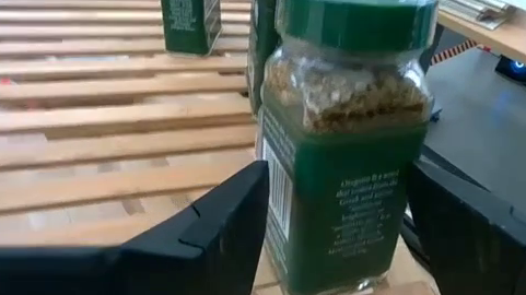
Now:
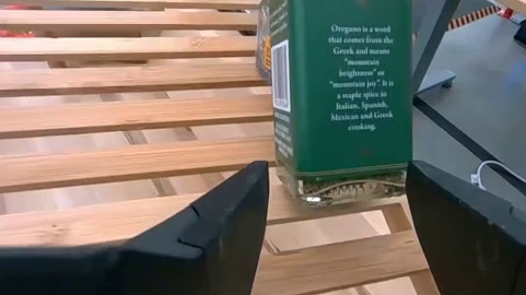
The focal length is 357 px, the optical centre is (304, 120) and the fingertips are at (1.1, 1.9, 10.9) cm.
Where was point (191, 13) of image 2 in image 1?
[180, 78]
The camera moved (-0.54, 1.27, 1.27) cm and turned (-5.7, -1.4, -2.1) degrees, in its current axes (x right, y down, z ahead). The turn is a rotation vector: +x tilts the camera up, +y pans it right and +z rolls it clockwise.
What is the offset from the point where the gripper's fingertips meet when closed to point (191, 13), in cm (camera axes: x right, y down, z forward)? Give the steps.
Match in image 1: (180, 78)
Lens distortion: small
Corrected for the turn = (180, 78) rotated by (5.7, 1.4, 2.1) degrees = (190, 38)
Parallax in y = 38 - 13 = 25 px
Pixels from centre = 38 - 120 = -82 px
Depth = (focal length · move down - pixels from centre · move ahead) / parallax = (357 · 1.27 - (-82) · 1.27) / 25 = (453.39 - (-104.14)) / 25 = 557.53 / 25 = 22.3 cm
Right of the camera = (x - centre x) · depth / focal length = (191 - 304) · 22.3 / 357 = -7.1 cm
Down from the camera = (y - centre y) · depth / focal length = (13 - 120) · 22.3 / 357 = -6.7 cm
Offset = (right, down, depth) - fingertips = (-7.1, -6.7, 22.3) - (1.1, 1.9, 10.9) = (-8.2, -8.6, 11.4) cm
Between the fingers? no
